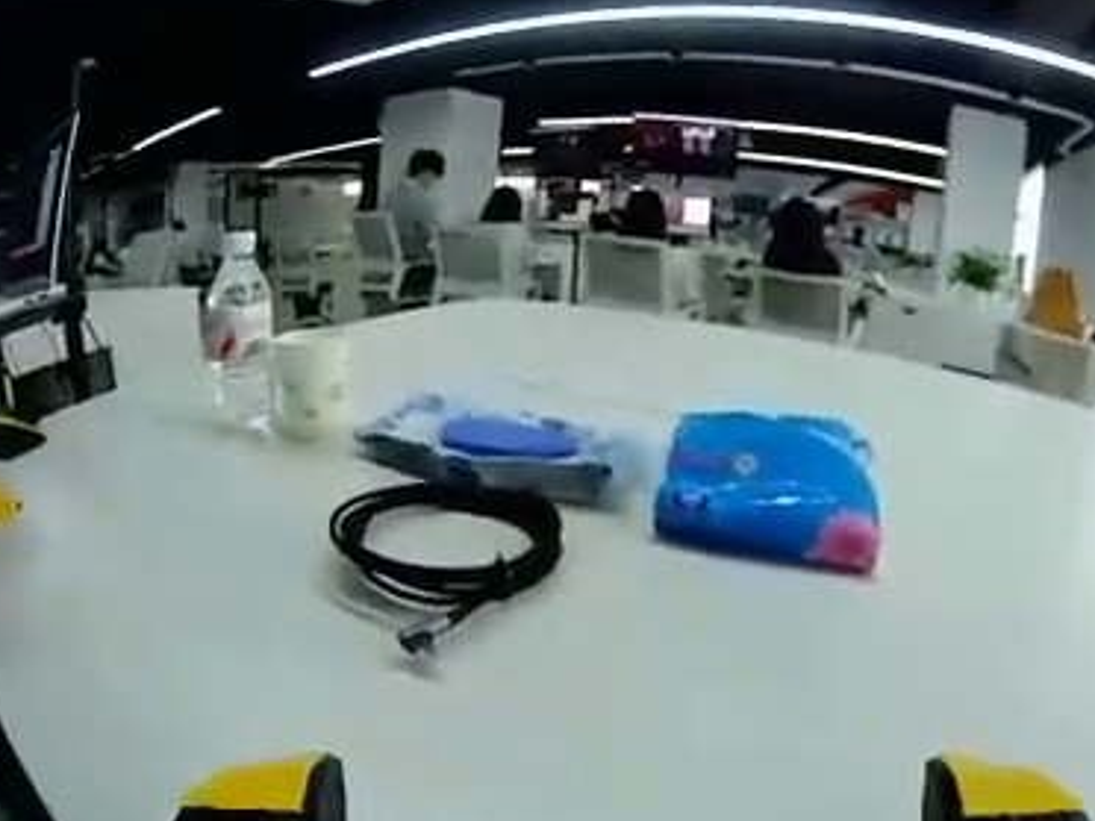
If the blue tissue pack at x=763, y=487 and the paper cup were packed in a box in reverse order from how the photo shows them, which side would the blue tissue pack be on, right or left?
left
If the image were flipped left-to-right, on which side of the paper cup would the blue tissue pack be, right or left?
left
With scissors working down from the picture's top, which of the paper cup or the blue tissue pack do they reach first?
the paper cup
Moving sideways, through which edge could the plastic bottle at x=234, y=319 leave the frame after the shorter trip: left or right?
left
